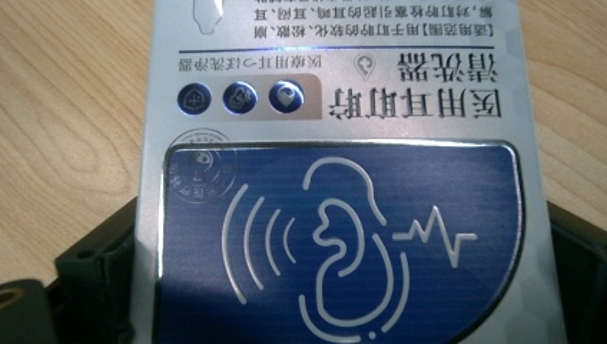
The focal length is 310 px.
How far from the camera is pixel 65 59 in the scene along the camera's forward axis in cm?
11.3

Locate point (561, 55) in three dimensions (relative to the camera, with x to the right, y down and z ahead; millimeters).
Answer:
(93, -42, 111)

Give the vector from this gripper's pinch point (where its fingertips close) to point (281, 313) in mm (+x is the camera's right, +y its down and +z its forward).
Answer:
(-13, 22, -49)

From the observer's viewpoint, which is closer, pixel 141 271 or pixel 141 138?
pixel 141 271

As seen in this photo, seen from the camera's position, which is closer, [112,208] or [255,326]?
[255,326]

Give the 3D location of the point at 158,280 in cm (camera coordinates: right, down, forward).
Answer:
(-3.0, 2.3, 6.5)

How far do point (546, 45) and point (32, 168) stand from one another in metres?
0.19

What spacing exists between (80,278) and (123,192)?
53 millimetres

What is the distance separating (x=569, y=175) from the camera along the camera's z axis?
4.12 inches

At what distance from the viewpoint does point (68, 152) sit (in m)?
0.11

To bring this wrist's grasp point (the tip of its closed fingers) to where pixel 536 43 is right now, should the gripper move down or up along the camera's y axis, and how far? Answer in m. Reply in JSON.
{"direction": "up", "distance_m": 0.053}

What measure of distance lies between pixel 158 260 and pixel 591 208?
0.434 ft

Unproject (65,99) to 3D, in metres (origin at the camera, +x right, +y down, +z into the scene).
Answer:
(-0.085, -0.026, 0.110)

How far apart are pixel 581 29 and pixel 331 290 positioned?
13.1 centimetres

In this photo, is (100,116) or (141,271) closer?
(141,271)

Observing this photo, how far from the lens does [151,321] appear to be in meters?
0.06

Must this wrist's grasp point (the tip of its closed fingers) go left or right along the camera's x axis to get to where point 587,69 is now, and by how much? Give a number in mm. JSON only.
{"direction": "right", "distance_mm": 93}

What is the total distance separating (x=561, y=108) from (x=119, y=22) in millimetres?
162

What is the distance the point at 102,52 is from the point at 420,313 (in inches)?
5.17

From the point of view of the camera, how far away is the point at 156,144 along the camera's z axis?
6.9cm

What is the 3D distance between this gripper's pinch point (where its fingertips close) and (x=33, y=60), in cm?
11.7

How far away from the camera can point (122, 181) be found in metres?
0.10

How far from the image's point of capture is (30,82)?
4.38 inches

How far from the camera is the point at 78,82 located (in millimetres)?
111

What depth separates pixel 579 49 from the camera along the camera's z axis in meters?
0.11
